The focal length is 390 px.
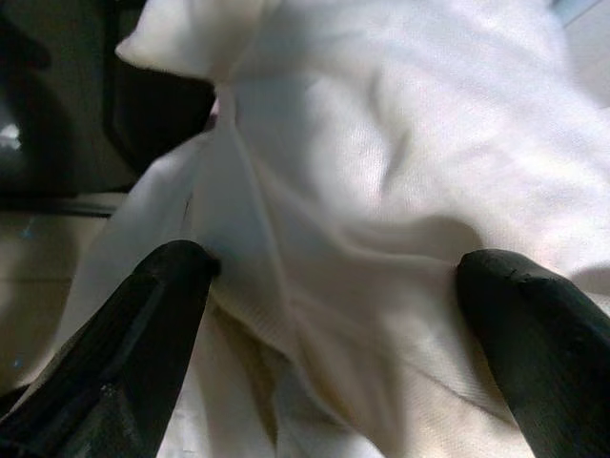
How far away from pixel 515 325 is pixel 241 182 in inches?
3.11

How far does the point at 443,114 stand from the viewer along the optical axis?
0.348ft

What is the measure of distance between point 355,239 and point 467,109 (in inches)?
1.92

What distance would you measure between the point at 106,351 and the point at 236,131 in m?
0.09

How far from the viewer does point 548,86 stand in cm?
12.1

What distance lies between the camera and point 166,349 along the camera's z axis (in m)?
0.07

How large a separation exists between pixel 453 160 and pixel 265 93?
0.221 ft

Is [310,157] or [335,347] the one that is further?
[310,157]

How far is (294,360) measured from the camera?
3.54 inches

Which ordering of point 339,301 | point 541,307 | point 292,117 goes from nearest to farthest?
point 541,307 < point 339,301 < point 292,117

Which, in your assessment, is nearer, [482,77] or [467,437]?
[467,437]

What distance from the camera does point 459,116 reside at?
4.20 inches

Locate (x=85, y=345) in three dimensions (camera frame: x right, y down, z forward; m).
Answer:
(-0.036, 0.020, 0.062)

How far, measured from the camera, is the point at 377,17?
0.382ft

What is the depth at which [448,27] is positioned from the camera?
118mm

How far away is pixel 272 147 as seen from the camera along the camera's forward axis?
0.394ft

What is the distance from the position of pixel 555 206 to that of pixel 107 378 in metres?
0.11

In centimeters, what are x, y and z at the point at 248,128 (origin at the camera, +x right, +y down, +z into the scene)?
(-1.9, -3.2, 13.0)

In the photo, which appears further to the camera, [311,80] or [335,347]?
[311,80]

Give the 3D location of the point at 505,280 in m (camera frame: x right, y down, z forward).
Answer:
(0.043, 0.012, 0.081)

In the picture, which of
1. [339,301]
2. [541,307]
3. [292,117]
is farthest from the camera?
[292,117]

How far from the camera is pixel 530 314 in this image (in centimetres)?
7.3

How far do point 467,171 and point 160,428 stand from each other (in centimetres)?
9.6
